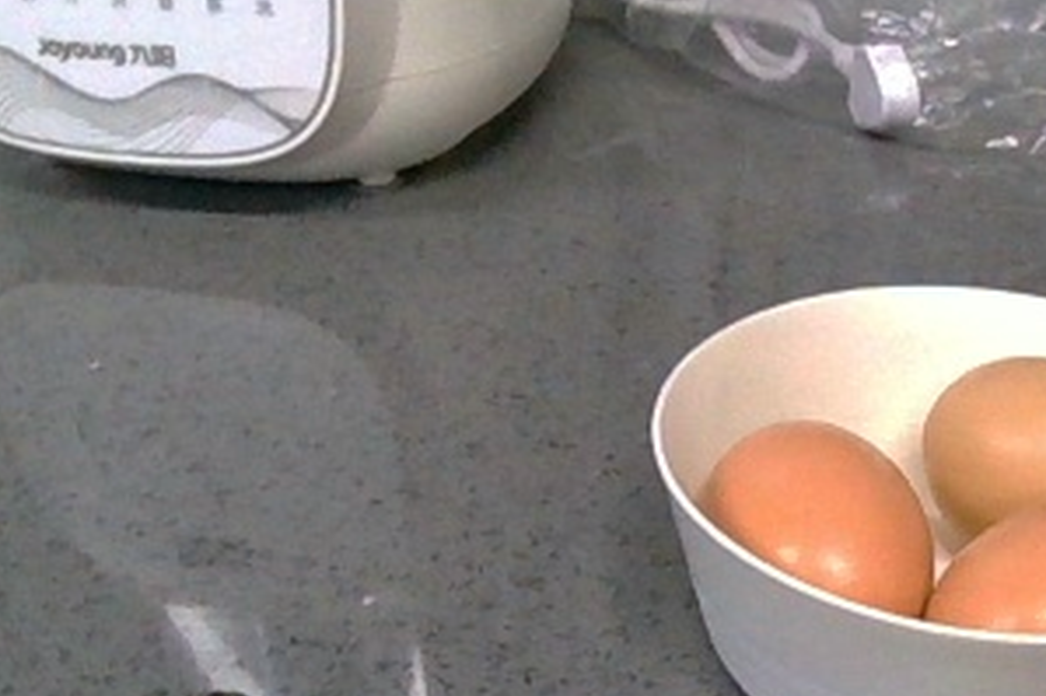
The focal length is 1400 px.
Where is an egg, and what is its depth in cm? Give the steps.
Location: (806, 494)
Opposite edges: (733, 450), (931, 569)
Size in the image = √((931 − 733)² + (569 − 450)²) = 231 px
True size ≈ 4.3 cm
Depth = focal length × true size ÷ size in the image = 1400 × 4.3 ÷ 231 = 26.1 cm
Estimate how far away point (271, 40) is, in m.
0.401
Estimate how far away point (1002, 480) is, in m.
0.266
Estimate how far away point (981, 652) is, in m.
0.204
